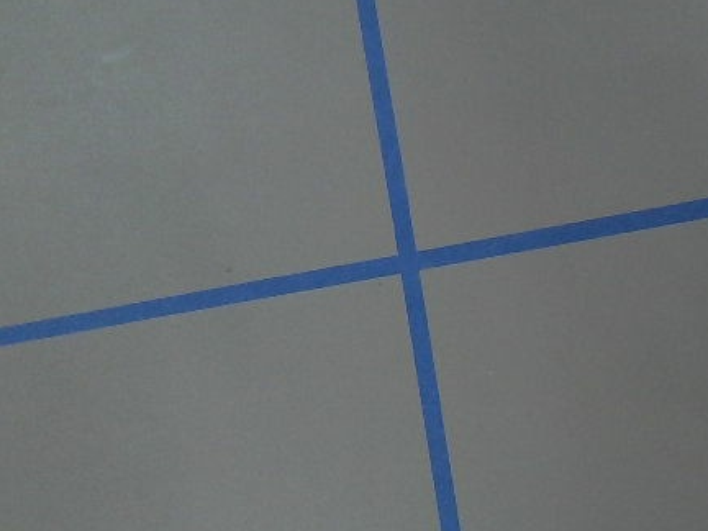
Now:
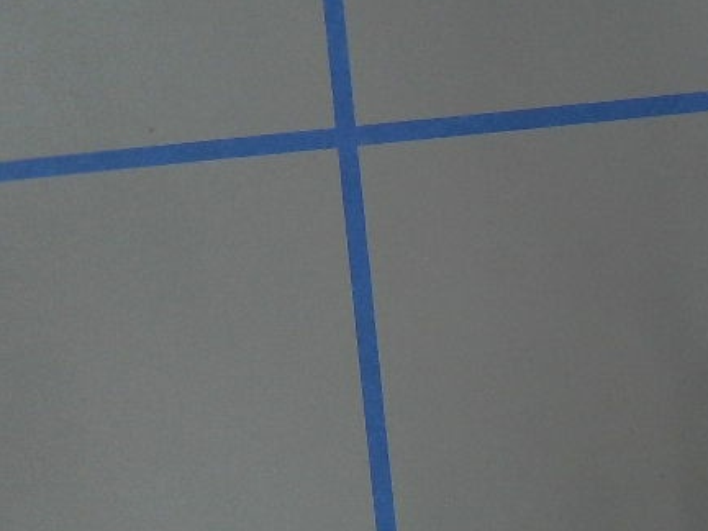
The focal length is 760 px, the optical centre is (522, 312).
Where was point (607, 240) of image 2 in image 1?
[668, 344]
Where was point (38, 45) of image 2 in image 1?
[122, 199]
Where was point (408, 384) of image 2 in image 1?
[483, 497]
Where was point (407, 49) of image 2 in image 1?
[460, 174]
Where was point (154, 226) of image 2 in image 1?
[237, 360]
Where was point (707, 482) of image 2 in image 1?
out of view
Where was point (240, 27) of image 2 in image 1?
[303, 167]
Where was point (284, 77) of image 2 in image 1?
[346, 211]
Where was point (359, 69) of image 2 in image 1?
[416, 197]
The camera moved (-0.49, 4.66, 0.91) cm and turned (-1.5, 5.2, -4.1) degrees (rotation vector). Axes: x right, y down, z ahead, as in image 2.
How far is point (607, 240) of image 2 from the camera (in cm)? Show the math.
Match in image 1: (668, 344)
Lens distortion: small
Corrected for the turn = (668, 344) rotated by (1.5, -5.2, 4.1) degrees = (596, 332)
Disparity in y = 332 - 240 = 92 px
Pixels from centre = 332 - 312 = 20 px
Depth = (focal length * move down - pixels from centre * move ahead) / disparity = (760 * 4.66 - 20 * 0.91) / 92 = (3541.6 - 18.2) / 92 = 3523.4 / 92 = 38.3 cm
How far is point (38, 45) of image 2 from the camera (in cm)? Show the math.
Match in image 1: (122, 199)
Lens distortion: small
Corrected for the turn = (122, 199) rotated by (1.5, -5.2, 4.1) degrees = (38, 139)
Disparity in y = 139 - 45 = 94 px
Pixels from centre = 139 - 312 = -173 px
Depth = (focal length * move down - pixels from centre * move ahead) / disparity = (760 * 4.66 - (-173) * 0.91) / 94 = (3541.6 - (-157.43)) / 94 = 3699.03 / 94 = 39.4 cm
